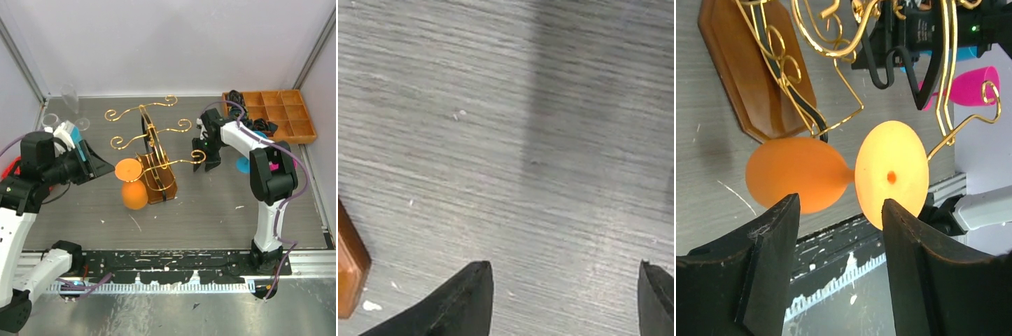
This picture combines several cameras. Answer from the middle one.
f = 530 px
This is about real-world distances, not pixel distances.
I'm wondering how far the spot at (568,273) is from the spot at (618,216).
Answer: 0.036 m
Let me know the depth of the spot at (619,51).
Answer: 0.132 m
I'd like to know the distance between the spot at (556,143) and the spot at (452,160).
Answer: 0.038 m
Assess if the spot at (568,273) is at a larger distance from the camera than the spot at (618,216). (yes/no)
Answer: yes
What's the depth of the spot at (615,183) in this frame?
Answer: 0.158 m
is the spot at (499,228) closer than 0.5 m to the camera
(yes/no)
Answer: yes
